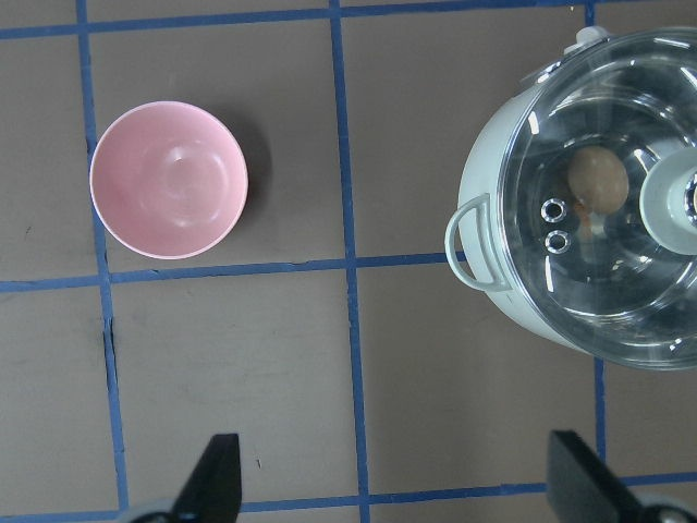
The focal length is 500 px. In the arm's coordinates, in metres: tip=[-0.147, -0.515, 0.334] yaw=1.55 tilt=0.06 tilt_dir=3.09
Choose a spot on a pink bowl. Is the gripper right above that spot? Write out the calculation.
Pink bowl: at (168, 171)
Spot straight below the gripper: (364, 306)
Gap right in the picture ≈ -0.185 m
Gap up in the picture ≈ 0.130 m
Picture right, in the arm's axes = (cos(yaw), sin(yaw)) = (cos(1.55), sin(1.55)) = (0.021, 1.000)
Picture up, in the arm's axes = (-sin(yaw), cos(yaw)) = (-1.000, 0.021)
Move = gap right · picture right + gap up · picture up = -0.185 · (0.021, 1.000) + 0.130 · (-1.000, 0.021) = (-0.134, -0.182) m
Goal = tip + move = (-0.147, -0.515) + (-0.134, -0.182) = (-0.281, -0.697) m
Length of the move = √((-0.134)² + (-0.182)²) = 0.226 m
Lined up (within 0.02 m)? 0.226 ≥ 0.02, so no
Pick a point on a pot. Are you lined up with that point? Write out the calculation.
Pot: at (574, 218)
Spot straight below the gripper: (364, 306)
Gap right in the picture ≈ 0.178 m
Gap up in the picture ≈ 0.082 m
Picture right, in the arm's axes = (cos(yaw), sin(yaw)) = (cos(1.55), sin(1.55)) = (0.021, 1.000)
Picture up, in the arm's axes = (-sin(yaw), cos(yaw)) = (-1.000, 0.021)
Move = gap right · picture right + gap up · picture up = 0.178 · (0.021, 1.000) + 0.082 · (-1.000, 0.021) = (-0.078, 0.180) m
Goal = tip + move = (-0.147, -0.515) + (-0.078, 0.180) = (-0.225, -0.335) m
Length of the move = √((-0.078)² + 0.180²) = 0.196 m
Lined up (within 0.02 m)? 0.196 ≥ 0.02, so no
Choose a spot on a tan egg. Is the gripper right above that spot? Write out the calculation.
Tan egg: at (599, 180)
Spot straight below the gripper: (364, 306)
Gap right in the picture ≈ 0.192 m
Gap up in the picture ≈ 0.112 m
Picture right, in the arm's axes = (cos(yaw), sin(yaw)) = (cos(1.55), sin(1.55)) = (0.021, 1.000)
Picture up, in the arm's axes = (-sin(yaw), cos(yaw)) = (-1.000, 0.021)
Move = gap right · picture right + gap up · picture up = 0.192 · (0.021, 1.000) + 0.112 · (-1.000, 0.021) = (-0.108, 0.194) m
Goal = tip + move = (-0.147, -0.515) + (-0.108, 0.194) = (-0.255, -0.321) m
Length of the move = √((-0.108)² + 0.194²) = 0.222 m
Lined up (within 0.02 m)? 0.222 ≥ 0.02, so no
